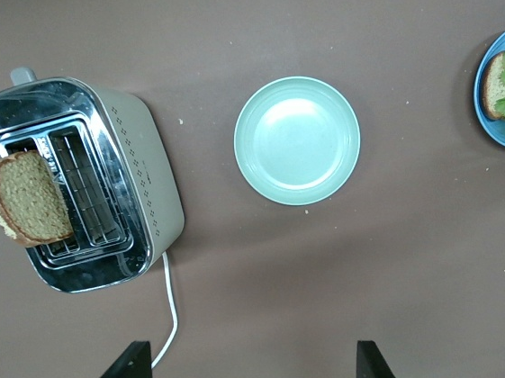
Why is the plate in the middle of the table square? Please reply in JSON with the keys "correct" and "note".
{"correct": false, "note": "The plate in the middle is round, not square."}

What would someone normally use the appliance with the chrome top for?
It is normally used to brown slices of bread with heat.

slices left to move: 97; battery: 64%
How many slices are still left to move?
There are 97 slices left to move.

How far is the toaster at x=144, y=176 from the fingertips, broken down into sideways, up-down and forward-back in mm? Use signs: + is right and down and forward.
(-161, -88, 291)

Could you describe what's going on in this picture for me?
A toaster with a slice of bread sticking out of one slot sits on the left of a grayish-brown surface, with an empty light green plate near the middle. Part of a blue plate holding bread with something green on it shows at the right edge. Two dark gripper tips poke in at the bottom, and small crumbs are scattered around.

